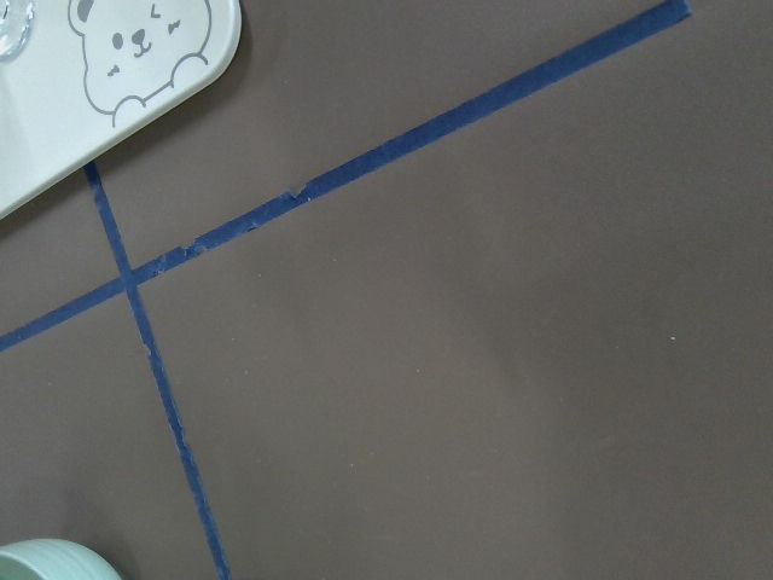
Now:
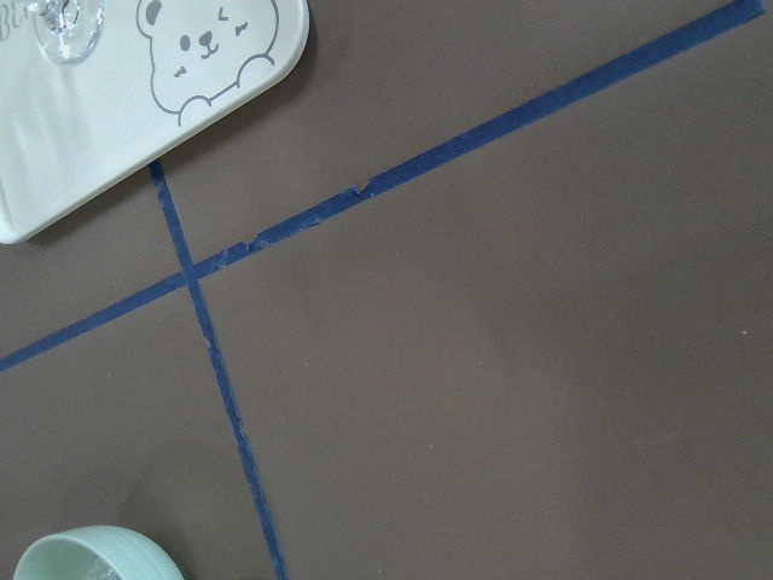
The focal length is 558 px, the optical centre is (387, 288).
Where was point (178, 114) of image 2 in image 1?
[112, 114]
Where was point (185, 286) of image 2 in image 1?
[124, 293]
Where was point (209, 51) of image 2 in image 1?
[142, 49]
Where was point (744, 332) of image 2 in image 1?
[673, 339]
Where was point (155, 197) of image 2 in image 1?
[91, 201]
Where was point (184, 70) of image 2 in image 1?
[117, 69]
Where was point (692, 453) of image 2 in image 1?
[624, 459]
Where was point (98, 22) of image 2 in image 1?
[29, 17]
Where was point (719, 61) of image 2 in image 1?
[647, 64]
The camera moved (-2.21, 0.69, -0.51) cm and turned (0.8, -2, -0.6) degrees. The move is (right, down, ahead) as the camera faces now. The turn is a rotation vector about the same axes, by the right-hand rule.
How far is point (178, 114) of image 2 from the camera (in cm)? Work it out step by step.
Same point in image 1: (112, 114)
Lens distortion: small
With the camera's turn undone = (112, 114) rotated by (-0.8, 2, 0.6) degrees = (139, 123)
Shift in x = 139 − 178 = -39 px
Pixels from centre = 139 − 387 = -248 px
Depth = (focal length × move right − pixels from centre × move ahead) ÷ shift = (558 × (-2.21) − (-248) × (-0.51)) ÷ (-39) = (-1233.18 − 126.48) ÷ (-39) = -1359.66 ÷ (-39) = 34.9 cm
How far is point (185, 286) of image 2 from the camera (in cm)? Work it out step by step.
Same point in image 1: (124, 293)
Lens distortion: small
With the camera's turn undone = (124, 293) rotated by (-0.8, 2, 0.6) degrees = (147, 298)
Shift in x = 147 − 185 = -38 px
Pixels from centre = 147 − 387 = -240 px
Depth = (focal length × move right − pixels from centre × move ahead) ÷ shift = (558 × (-2.21) − (-240) × (-0.51)) ÷ (-38) = (-1233.18 − 122.4) ÷ (-38) = -1355.58 ÷ (-38) = 35.7 cm
